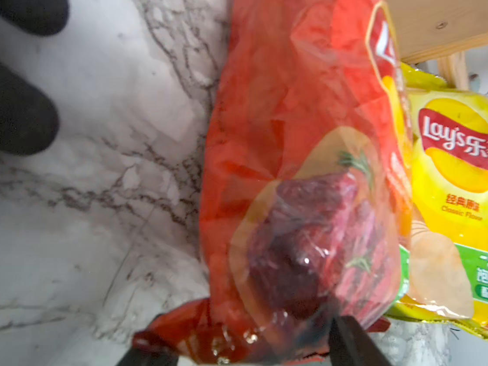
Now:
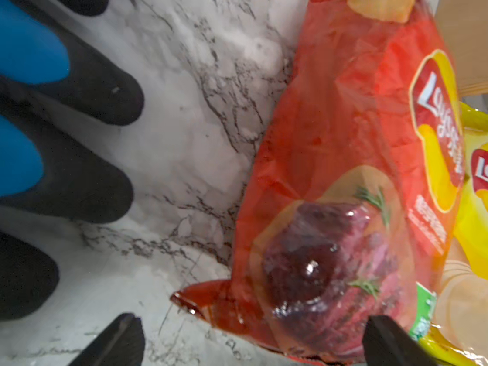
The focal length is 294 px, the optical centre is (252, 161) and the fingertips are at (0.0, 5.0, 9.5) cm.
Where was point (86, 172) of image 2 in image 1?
out of view
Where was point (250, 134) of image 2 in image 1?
[204, 79]
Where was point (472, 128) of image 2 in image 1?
[415, 88]
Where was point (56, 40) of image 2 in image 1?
out of view
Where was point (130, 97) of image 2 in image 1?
out of view
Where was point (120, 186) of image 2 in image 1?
[40, 101]
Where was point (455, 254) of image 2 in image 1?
[413, 214]
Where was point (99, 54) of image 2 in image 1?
out of view
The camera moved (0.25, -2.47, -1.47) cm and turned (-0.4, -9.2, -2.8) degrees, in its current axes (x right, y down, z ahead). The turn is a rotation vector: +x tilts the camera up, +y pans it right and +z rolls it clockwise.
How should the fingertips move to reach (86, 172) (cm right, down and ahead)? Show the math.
In image 1: out of view, so can't triangulate
Depth by eye ~ 8.9 cm
Right of the camera = (x - centre x) * depth / focal length = (86 - 252) * 8.9 / 294 = -5.0 cm
Down from the camera = (y - centre y) * depth / focal length = (172 - 161) * 8.9 / 294 = 0.3 cm
From the fingertips = (right, down, depth) - fingertips = (-5.0, 0.3, 8.9) - (0.0, 5.0, 9.5) = (-5.0, -4.7, -0.6) cm
Between the fingers? no
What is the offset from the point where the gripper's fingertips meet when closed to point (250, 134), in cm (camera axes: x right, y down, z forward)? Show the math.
In image 1: (204, 79)
Lens distortion: small
With the camera's turn undone = (204, 79) rotated by (0.4, 9.2, 2.8) degrees = (256, 77)
Disparity in y = 77 - 134 = -57 px
Pixels from centre = 77 - 161 = -84 px
Depth = (focal length * move down - pixels from centre * move ahead) / disparity = (294 * (-2.47) - (-84) * (-1.47)) / (-57) = (-726.18 - 123.48) / (-57) = -849.66 / (-57) = 14.9 cm
Right of the camera = (x - centre x) * depth / focal length = (250 - 252) * 14.9 / 294 = -0.1 cm
Down from the camera = (y - centre y) * depth / focal length = (134 - 161) * 14.9 / 294 = -1.4 cm
From the fingertips = (right, down, depth) - fingertips = (-0.1, -1.4, 14.9) - (0.0, 5.0, 9.5) = (-0.1, -6.4, 5.4) cm
Between the fingers? no
